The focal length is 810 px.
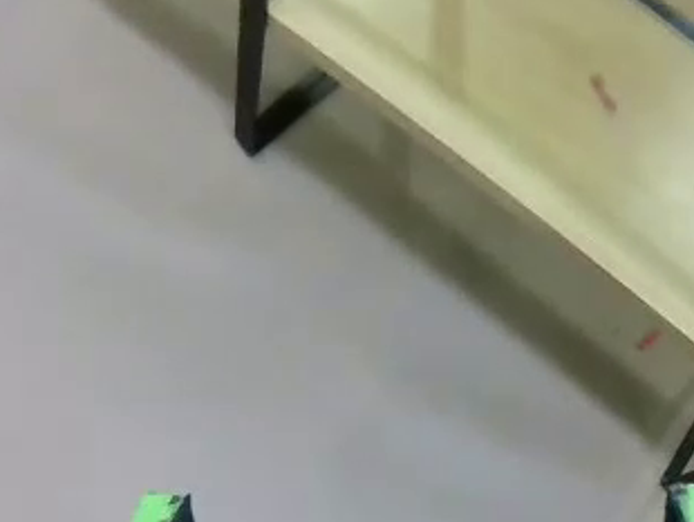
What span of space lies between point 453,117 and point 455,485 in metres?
0.245

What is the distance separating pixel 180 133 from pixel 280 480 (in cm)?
27.2

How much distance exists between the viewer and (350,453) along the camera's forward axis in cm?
52.9

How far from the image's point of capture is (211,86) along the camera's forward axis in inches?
24.86

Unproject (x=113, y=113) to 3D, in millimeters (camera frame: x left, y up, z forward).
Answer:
(184, 115, 610)

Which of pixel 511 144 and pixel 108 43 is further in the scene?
pixel 108 43

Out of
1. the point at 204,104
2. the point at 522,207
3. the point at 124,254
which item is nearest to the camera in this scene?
the point at 522,207

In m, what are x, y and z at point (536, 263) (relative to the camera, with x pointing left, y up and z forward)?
(-0.143, -0.001, 0.605)

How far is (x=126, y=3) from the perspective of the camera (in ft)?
2.149

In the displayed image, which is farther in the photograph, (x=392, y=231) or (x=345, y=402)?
(x=392, y=231)

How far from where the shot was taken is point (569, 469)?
1.776ft

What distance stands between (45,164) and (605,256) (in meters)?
0.409

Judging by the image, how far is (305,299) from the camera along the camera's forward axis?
1.869 ft

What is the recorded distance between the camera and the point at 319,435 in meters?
0.530

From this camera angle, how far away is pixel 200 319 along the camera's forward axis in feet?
1.817

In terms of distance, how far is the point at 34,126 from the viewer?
597mm

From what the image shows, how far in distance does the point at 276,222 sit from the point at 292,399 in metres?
0.132

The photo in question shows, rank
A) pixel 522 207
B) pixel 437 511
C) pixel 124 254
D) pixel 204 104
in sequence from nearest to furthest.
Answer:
pixel 522 207 → pixel 437 511 → pixel 124 254 → pixel 204 104

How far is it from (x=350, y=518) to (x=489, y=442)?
0.362 feet

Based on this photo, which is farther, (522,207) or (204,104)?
(204,104)

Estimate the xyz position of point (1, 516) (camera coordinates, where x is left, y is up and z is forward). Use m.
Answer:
(0.229, -0.164, 0.481)

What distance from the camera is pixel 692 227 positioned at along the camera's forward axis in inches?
17.48

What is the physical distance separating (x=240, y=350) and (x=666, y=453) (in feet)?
1.043
